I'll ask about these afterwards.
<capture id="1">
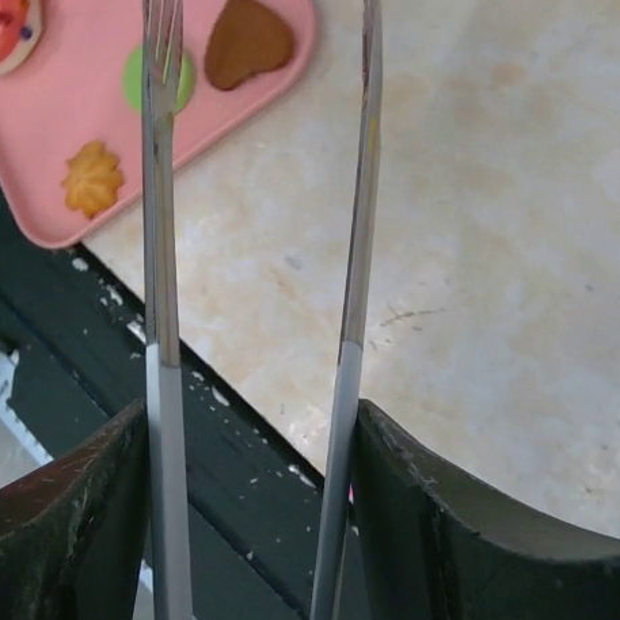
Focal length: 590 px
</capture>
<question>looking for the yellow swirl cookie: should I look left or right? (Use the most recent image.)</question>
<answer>Left</answer>
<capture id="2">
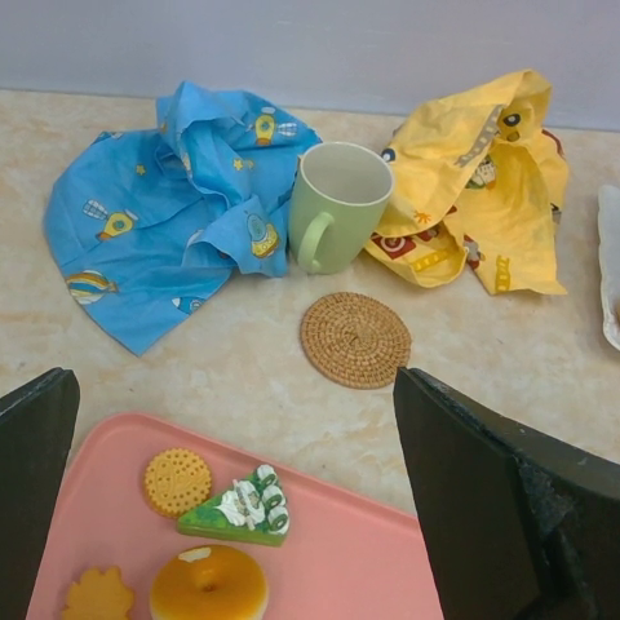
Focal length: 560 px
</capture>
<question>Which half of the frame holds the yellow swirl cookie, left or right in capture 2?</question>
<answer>Left</answer>
